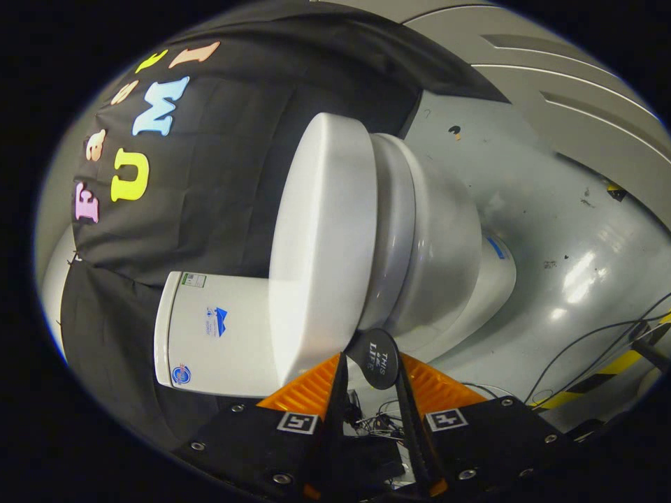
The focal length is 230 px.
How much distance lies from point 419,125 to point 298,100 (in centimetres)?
54.0

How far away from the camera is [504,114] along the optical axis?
16.31 inches

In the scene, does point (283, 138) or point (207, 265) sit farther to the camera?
point (207, 265)

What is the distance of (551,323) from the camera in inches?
10.32

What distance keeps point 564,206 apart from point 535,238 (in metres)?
0.110

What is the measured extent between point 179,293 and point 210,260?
730 mm

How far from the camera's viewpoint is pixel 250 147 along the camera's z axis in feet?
2.914

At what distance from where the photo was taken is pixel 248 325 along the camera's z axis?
0.487 m

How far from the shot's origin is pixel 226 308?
50.6 centimetres

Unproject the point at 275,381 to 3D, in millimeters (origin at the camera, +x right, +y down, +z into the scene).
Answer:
(-141, 313, 404)

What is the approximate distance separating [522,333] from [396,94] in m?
1.195

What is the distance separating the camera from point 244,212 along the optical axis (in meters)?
1.071

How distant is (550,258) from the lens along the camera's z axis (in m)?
0.302

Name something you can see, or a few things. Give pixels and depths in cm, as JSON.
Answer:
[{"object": "white toilet lid", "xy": [320, 244], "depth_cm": 12.1}]

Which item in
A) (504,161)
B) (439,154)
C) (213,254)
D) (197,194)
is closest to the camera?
(504,161)

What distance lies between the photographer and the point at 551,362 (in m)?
0.229

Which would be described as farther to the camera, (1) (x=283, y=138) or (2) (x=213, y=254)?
(2) (x=213, y=254)

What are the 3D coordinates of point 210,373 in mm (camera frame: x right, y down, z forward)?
(-288, 291, 373)
